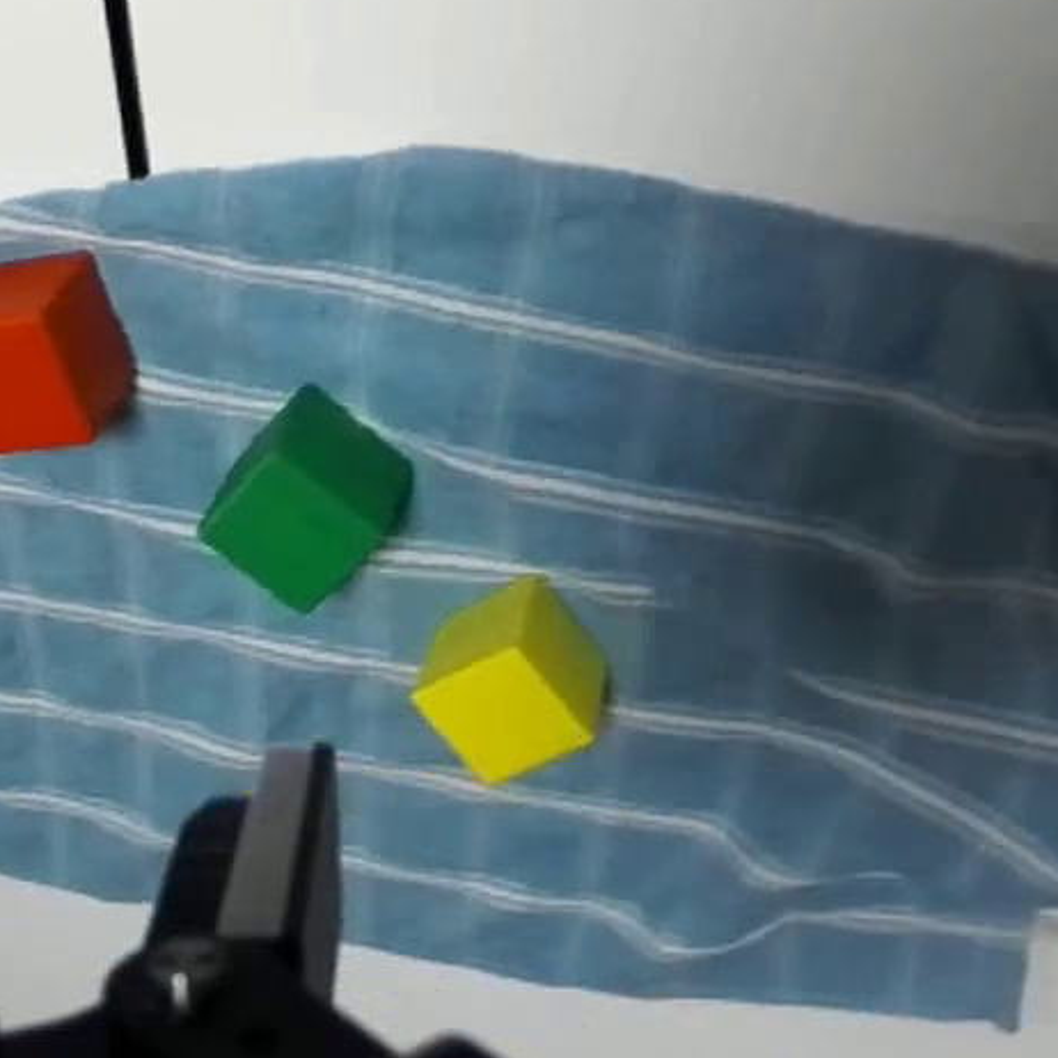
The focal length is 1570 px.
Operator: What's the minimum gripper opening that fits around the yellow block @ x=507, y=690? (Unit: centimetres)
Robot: 6.5
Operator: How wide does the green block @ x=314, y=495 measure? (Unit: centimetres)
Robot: 5.5
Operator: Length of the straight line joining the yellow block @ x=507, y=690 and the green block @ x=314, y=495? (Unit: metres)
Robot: 0.100
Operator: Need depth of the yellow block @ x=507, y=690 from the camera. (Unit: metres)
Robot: 0.562
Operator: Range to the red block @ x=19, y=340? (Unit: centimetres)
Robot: 51.6
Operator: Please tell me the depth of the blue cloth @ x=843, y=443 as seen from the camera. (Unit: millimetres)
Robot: 530
